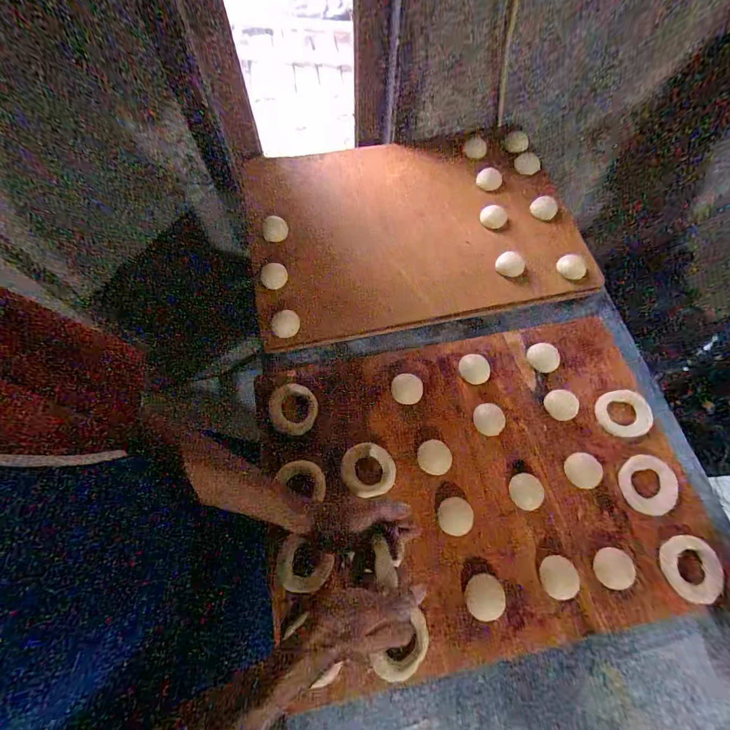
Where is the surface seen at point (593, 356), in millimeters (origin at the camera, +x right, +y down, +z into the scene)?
(376, -15, 587)

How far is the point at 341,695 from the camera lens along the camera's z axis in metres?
0.41

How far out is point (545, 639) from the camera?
431 millimetres

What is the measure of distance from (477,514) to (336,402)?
10.20 inches

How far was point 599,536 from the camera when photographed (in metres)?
0.48

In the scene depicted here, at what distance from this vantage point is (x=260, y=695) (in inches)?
15.57

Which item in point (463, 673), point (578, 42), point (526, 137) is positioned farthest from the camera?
point (526, 137)

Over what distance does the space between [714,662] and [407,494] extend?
16.12 inches

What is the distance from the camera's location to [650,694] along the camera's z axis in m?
0.42

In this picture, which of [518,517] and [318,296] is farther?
[318,296]

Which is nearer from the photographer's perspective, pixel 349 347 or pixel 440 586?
pixel 440 586

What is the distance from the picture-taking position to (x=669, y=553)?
0.47m

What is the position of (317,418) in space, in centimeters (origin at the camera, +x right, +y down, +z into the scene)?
(-7.3, 8.3, 54.8)

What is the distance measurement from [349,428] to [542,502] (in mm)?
291

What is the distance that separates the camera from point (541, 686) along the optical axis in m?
0.41

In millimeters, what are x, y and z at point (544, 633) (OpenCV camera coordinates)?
(218, 327, 433)

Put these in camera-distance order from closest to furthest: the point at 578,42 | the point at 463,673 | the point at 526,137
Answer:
the point at 463,673, the point at 578,42, the point at 526,137

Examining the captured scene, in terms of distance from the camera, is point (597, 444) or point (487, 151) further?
point (487, 151)

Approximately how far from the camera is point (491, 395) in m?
0.56

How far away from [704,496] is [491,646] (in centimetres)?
37.3

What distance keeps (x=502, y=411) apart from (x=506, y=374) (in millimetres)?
64

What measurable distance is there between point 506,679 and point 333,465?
0.32 m

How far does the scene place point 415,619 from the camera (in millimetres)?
436
